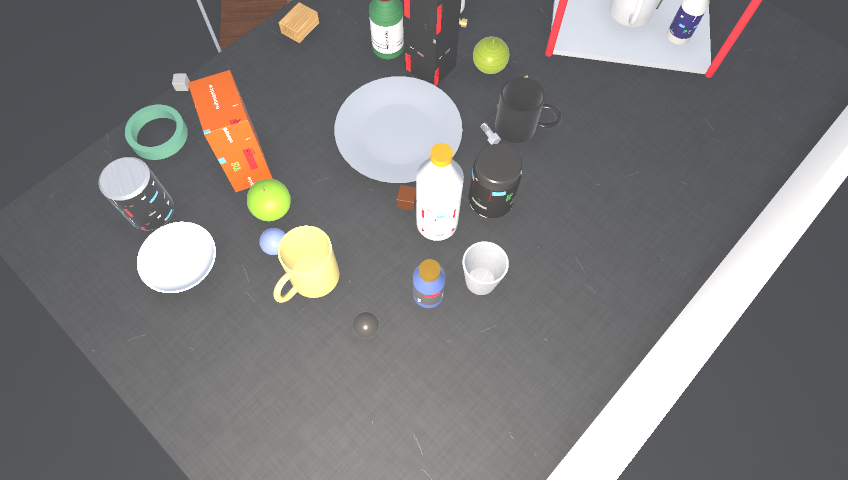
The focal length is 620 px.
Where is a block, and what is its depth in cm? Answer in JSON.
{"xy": [299, 22], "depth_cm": 114.6}
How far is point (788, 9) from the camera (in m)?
2.32
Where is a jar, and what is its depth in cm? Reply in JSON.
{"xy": [495, 180], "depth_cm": 91.2}
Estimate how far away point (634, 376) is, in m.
0.86
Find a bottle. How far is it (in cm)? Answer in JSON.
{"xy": [428, 284], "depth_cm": 87.7}
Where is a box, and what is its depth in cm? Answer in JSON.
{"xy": [229, 129], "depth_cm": 88.9}
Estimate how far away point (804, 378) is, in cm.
174.6
